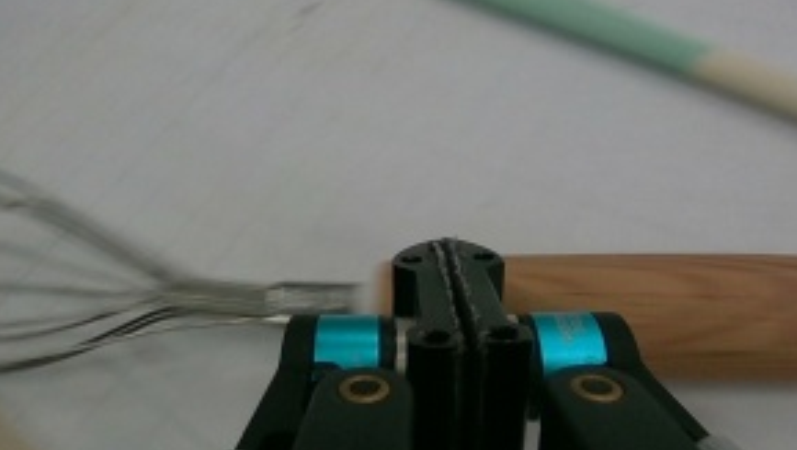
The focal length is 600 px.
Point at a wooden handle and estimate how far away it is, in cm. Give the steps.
Location: (732, 313)
Edges: (734, 380), (736, 256)
Apparent size = √((736 - 734)² + (380 - 256)²) = 124 px
Real size ≈ 2.2 cm
Depth = focal length · real size / apparent size = 600 · 2.2 / 124 = 10.6 cm
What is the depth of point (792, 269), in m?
0.11
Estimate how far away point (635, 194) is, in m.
0.14
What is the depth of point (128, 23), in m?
0.25
